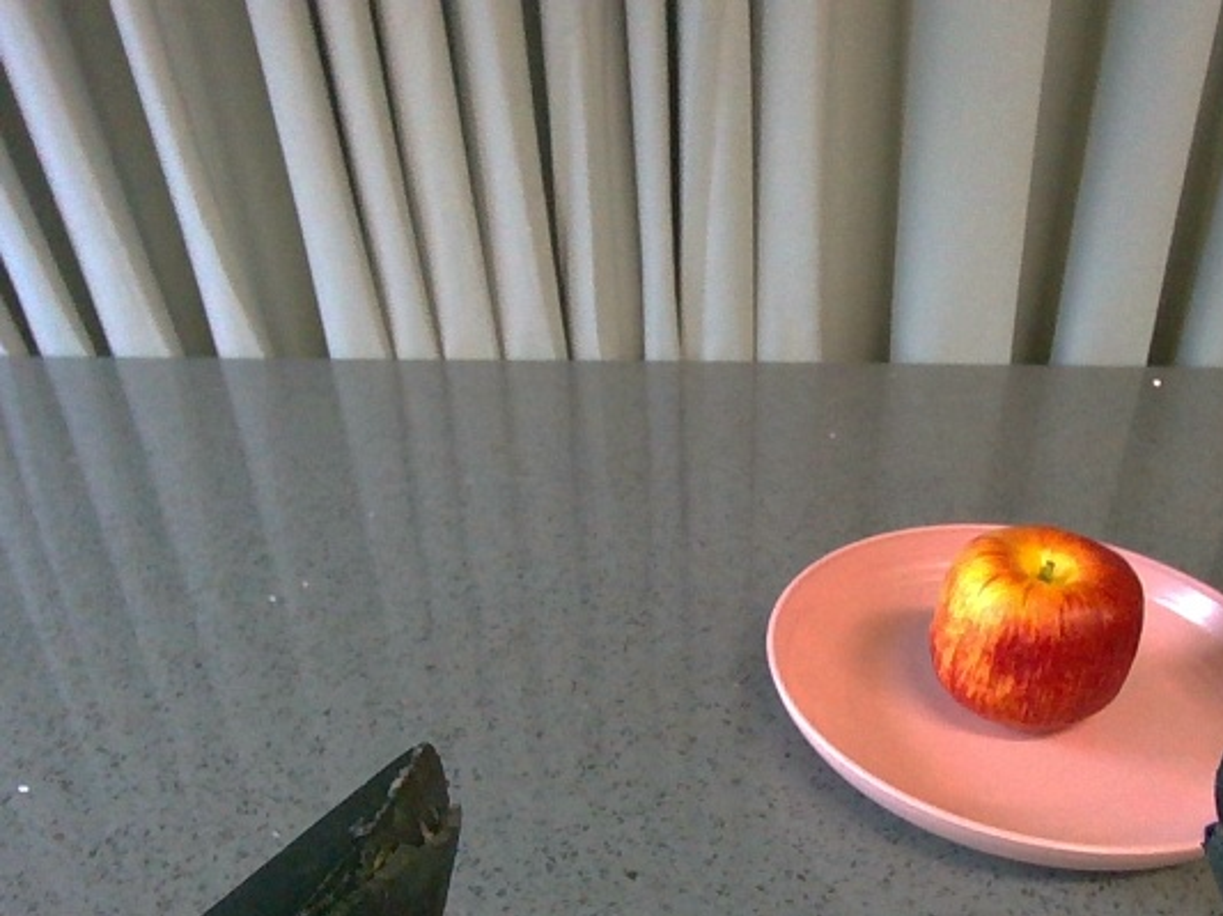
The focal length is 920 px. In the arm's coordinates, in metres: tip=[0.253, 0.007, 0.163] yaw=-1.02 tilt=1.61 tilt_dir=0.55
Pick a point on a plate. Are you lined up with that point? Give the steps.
Plate: pixel (1114, 790)
Where the gripper would land if lowered straight down: below the picture
Gap right in the picture ≈ 0.122 m
Gap up in the picture ≈ 0.153 m
Picture right, in the arm's axes = (cos(yaw), sin(yaw)) = (cos(-1.02), sin(-1.02)) = (0.523, -0.852)
Picture up, in the arm's axes = (-sin(yaw), cos(yaw)) = (0.852, 0.523)
Move = gap right × picture right + gap up × picture up = 0.122 × (0.523, -0.852) + 0.153 × (0.852, 0.523) = (0.194, -0.024) m
Goal = tip + move = (0.253, 0.007) + (0.194, -0.024) = (0.447, -0.017) m
Distance to move = √(0.194² + (-0.024)²) = 0.195 m
Lined up (within 0.02 m)? 0.195 ≥ 0.02, so no
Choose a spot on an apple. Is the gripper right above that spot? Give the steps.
Apple: pixel (1038, 618)
Where the gripper would land if lowered straight down: below the picture
Gap right in the picture ≈ 0.093 m
Gap up in the picture ≈ 0.172 m
Picture right, in the arm's axes = (cos(yaw), sin(yaw)) = (cos(-1.02), sin(-1.02)) = (0.523, -0.852)
Picture up, in the arm's axes = (-sin(yaw), cos(yaw)) = (0.852, 0.523)
Move = gap right × picture right + gap up × picture up = 0.093 × (0.523, -0.852) + 0.172 × (0.852, 0.523) = (0.195, 0.011) m
Goal = tip + move = (0.253, 0.007) + (0.195, 0.011) = (0.448, 0.018) m
Distance to move = √(0.195² + 0.011²) = 0.195 m
Lined up (within 0.02 m)? 0.195 ≥ 0.02, so no
